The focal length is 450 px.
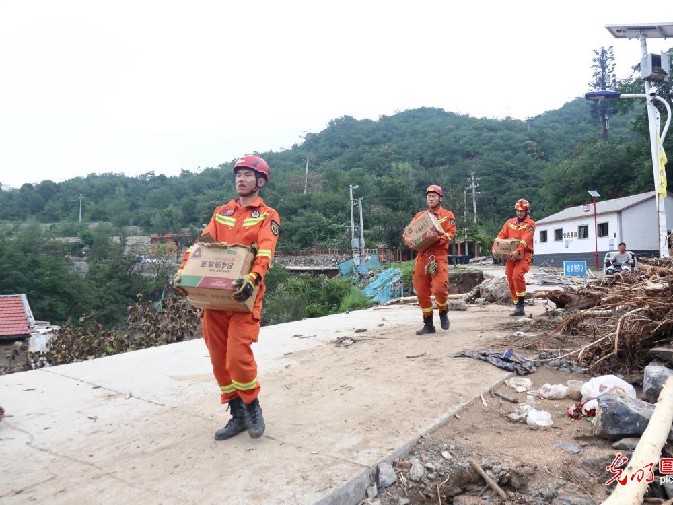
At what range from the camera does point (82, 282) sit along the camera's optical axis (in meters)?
31.0

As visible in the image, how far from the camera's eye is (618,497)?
6.17ft

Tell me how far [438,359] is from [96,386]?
3.12 metres

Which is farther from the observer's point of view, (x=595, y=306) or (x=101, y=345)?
(x=101, y=345)

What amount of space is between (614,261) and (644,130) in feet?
99.0

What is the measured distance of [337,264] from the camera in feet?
127

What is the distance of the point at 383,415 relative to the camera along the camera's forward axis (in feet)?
9.56

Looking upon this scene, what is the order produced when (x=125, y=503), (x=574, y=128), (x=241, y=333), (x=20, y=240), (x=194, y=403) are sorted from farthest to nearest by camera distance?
1. (x=574, y=128)
2. (x=20, y=240)
3. (x=194, y=403)
4. (x=241, y=333)
5. (x=125, y=503)

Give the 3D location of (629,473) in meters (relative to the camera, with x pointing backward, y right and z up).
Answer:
(-2.03, 1.34, -1.01)

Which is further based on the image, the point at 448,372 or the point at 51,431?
the point at 448,372

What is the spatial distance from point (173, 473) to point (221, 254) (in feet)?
3.96

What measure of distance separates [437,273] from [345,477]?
12.1 ft

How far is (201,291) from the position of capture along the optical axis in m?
2.66

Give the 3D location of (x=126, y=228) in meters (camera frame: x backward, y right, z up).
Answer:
(-57.66, -27.07, 3.07)

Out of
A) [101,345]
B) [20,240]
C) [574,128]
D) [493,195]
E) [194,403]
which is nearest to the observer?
[194,403]

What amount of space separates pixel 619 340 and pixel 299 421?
272cm

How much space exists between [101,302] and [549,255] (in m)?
32.6

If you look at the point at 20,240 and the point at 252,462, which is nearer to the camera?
the point at 252,462

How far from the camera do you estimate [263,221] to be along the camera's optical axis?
2976mm

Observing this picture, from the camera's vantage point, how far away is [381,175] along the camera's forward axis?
225 ft

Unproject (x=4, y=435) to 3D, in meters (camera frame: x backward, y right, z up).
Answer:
(-2.96, -2.19, -1.21)

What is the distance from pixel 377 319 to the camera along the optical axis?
776 cm

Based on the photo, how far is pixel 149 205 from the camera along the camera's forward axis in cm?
6701
